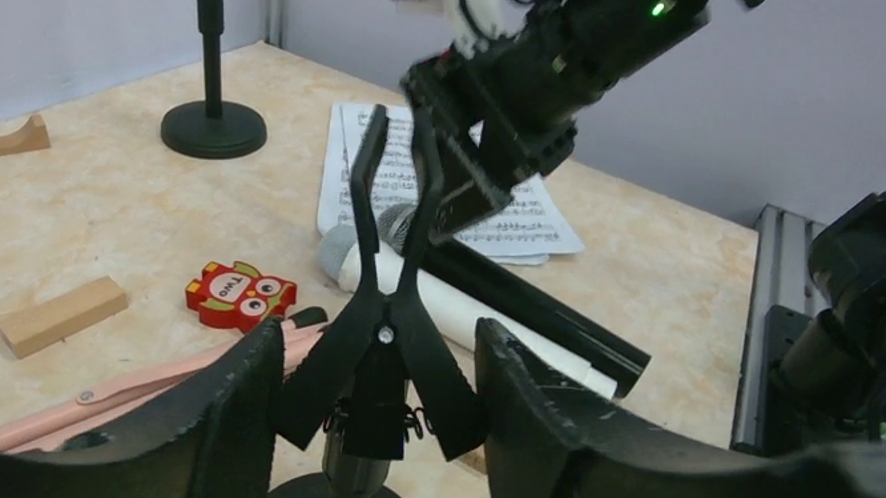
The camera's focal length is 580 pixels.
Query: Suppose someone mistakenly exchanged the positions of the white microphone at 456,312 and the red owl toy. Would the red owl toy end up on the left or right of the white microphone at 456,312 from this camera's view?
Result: Right.
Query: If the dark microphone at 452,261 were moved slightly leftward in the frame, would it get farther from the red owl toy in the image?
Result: No.
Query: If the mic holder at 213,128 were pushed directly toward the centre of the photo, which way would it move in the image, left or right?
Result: Right.
